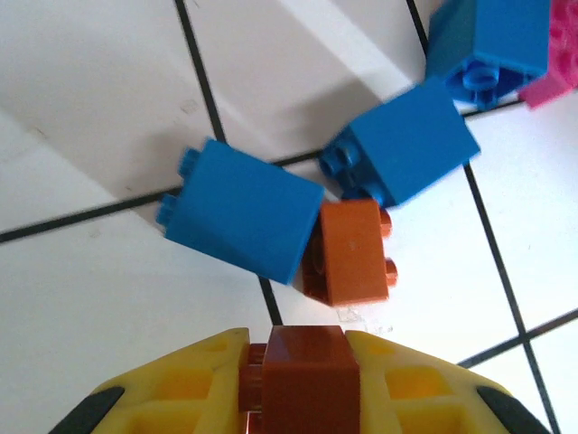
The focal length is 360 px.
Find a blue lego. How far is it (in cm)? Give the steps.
Location: (241, 212)
Endpoints: (183, 186), (309, 236)
Size in the image = sqrt((309 - 183)^2 + (236 - 186)^2) = 136 px
True size ≈ 3.9 cm
Depth = focal length * true size / size in the image = 360 * 3.9 / 136 = 10.3 cm
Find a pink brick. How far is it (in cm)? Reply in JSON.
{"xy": [561, 79], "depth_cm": 14.9}
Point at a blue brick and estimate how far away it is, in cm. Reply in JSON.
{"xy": [489, 44], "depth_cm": 12.7}
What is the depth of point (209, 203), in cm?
10.1
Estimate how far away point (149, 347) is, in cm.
12.3
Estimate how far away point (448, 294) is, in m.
0.148
